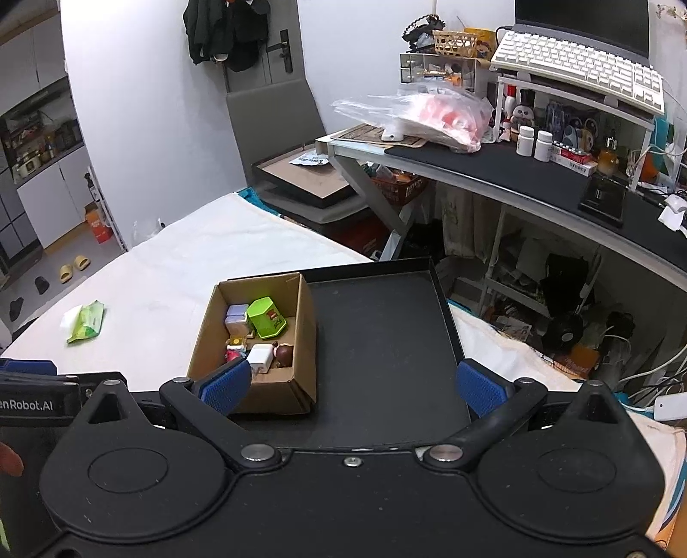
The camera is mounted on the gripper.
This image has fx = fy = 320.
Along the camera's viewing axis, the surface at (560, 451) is five centimetres out.
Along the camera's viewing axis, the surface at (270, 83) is one hundred thirty centimetres out.
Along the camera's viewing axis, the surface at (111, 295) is sixty-six centimetres out.
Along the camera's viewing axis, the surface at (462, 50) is fifty-eight centimetres out.
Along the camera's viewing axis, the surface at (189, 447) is five centimetres out.
